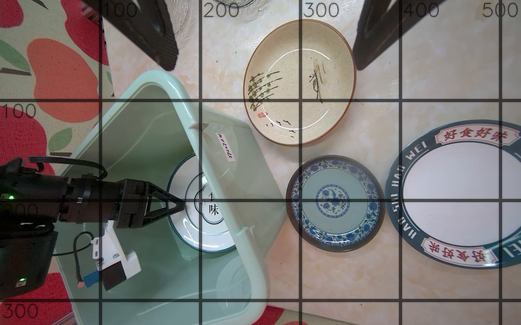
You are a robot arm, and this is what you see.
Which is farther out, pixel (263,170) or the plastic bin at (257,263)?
pixel (263,170)
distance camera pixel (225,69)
365 mm
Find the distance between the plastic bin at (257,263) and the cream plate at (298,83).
267 mm
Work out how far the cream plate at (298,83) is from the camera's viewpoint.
309 mm
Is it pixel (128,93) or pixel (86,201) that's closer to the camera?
pixel (128,93)
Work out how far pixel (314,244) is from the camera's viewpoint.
316 mm
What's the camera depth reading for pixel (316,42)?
287 mm
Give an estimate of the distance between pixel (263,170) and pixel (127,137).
206 mm
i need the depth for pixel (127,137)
251 mm
